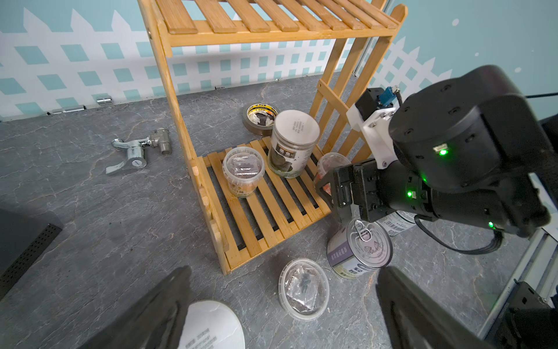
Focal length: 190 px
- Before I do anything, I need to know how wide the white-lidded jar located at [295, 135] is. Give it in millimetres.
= 76
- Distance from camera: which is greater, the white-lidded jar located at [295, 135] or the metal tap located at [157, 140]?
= metal tap
